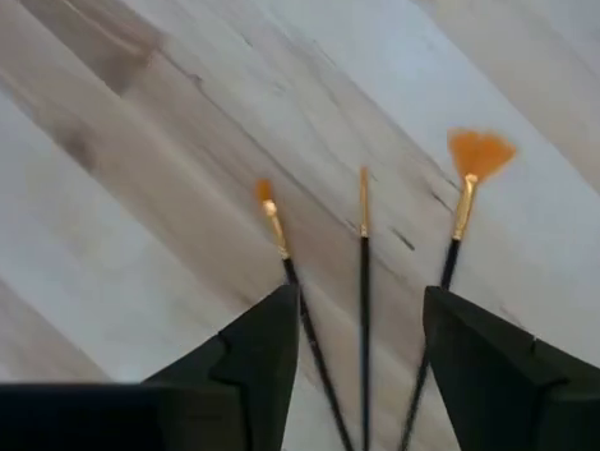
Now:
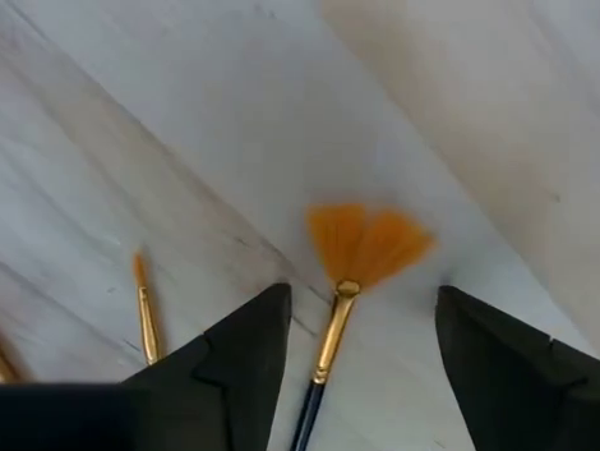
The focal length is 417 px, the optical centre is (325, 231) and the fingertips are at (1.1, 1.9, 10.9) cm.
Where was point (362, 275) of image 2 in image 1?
[478, 172]
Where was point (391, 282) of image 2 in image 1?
[495, 177]
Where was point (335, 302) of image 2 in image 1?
[463, 188]
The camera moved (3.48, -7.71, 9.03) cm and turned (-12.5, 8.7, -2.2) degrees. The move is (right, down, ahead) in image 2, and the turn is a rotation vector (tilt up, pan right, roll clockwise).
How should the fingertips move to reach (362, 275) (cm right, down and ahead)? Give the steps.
Match in image 1: (478, 172)
Lens distortion: small
With the camera's turn undone = (478, 172) rotated by (12.5, -8.7, 2.2) degrees = (419, 84)
Shift in y = 84 - 275 = -191 px
Pixels from centre = 84 - 231 = -147 px
Depth = (focal length * move down - pixels from centre * move ahead) / shift = (417 * (-7.71) - (-147) * 9.03) / (-191) = (-3215.07 - (-1327.41)) / (-191) = -1887.66 / (-191) = 9.9 cm
Right of the camera = (x - centre x) * depth / focal length = (362 - 325) * 9.9 / 417 = 0.9 cm
Down from the camera = (y - centre y) * depth / focal length = (275 - 231) * 9.9 / 417 = 1.0 cm
Offset = (right, down, depth) - fingertips = (0.9, 1.0, 9.9) - (1.1, 1.9, 10.9) = (-0.2, -0.9, -1.0) cm
Between the fingers? maybe
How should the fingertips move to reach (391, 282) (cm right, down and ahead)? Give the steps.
Match in image 1: (495, 177)
Lens distortion: small
With the camera's turn undone = (495, 177) rotated by (12.5, -8.7, 2.2) degrees = (435, 91)
Shift in y = 91 - 282 = -191 px
Pixels from centre = 91 - 231 = -140 px
Depth = (focal length * move down - pixels from centre * move ahead) / shift = (417 * (-7.71) - (-140) * 9.03) / (-191) = (-3215.07 - (-1264.2)) / (-191) = -1950.87 / (-191) = 10.2 cm
Right of the camera = (x - centre x) * depth / focal length = (391 - 325) * 10.2 / 417 = 1.6 cm
Down from the camera = (y - centre y) * depth / focal length = (282 - 231) * 10.2 / 417 = 1.2 cm
Offset = (right, down, depth) - fingertips = (1.6, 1.2, 10.2) - (1.1, 1.9, 10.9) = (0.5, -0.7, -0.7) cm
Between the fingers? yes
